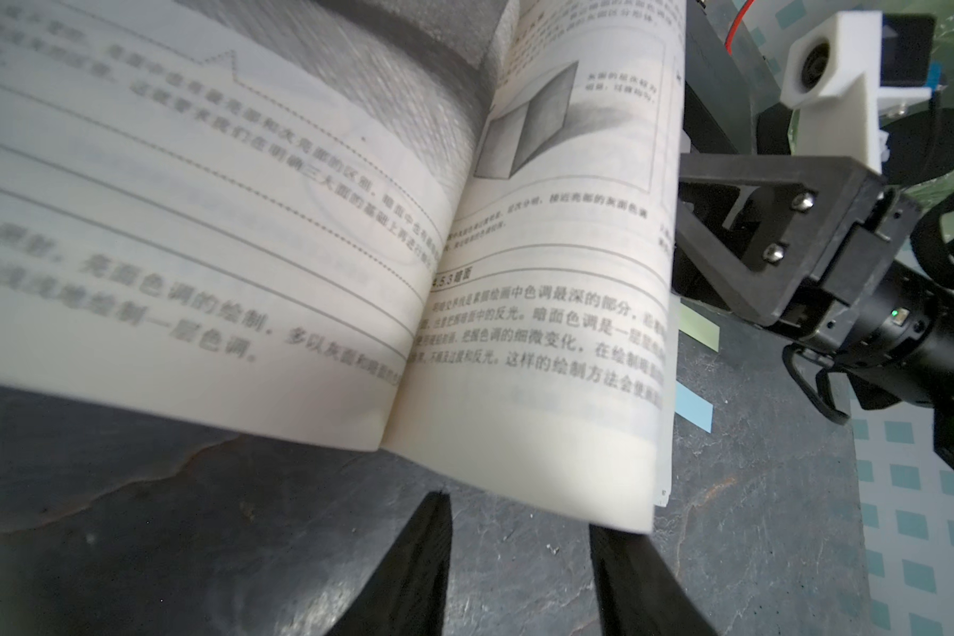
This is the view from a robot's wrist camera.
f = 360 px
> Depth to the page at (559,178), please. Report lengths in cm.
10.6cm
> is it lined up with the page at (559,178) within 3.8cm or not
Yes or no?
no
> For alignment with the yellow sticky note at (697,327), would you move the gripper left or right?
right
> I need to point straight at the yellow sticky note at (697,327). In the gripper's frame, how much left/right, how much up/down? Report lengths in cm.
right: 14.2cm / down: 4.9cm
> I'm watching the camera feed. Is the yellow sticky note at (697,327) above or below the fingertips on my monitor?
above
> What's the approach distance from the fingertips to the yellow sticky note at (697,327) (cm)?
18.1cm
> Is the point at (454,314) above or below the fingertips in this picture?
above
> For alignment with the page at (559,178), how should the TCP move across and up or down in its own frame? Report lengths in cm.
right: 1.3cm / up: 7.3cm
